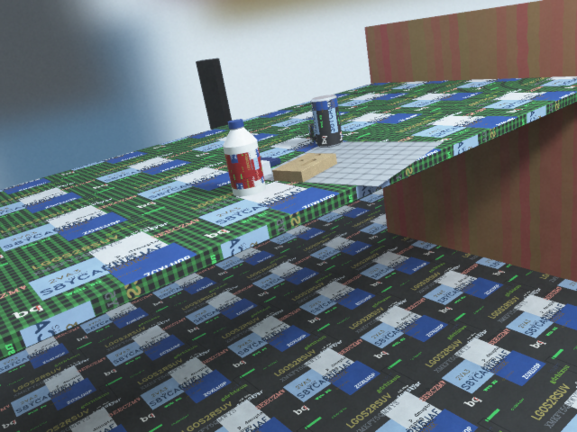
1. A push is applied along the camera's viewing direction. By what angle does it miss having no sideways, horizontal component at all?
About 70°.
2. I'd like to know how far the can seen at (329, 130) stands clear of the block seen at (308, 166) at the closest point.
About 12.8 cm.
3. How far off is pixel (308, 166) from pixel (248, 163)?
About 13.3 cm.
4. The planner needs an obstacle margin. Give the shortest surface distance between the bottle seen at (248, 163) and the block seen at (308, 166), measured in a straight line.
About 3.1 cm.
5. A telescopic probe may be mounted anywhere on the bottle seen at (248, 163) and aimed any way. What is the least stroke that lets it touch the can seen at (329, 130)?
About 28.2 cm.
